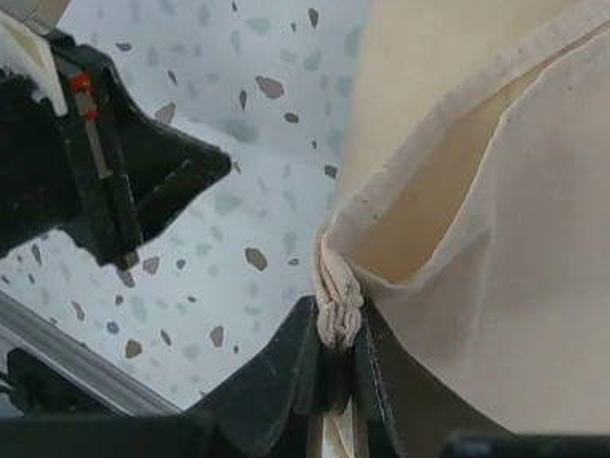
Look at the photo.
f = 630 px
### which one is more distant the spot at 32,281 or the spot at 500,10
The spot at 32,281

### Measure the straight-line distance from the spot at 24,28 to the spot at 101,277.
0.318 m

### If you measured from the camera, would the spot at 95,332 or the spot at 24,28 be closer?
The spot at 24,28

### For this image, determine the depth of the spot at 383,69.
0.299 m

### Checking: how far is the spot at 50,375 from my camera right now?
0.588 m

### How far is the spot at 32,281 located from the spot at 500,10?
0.472 m

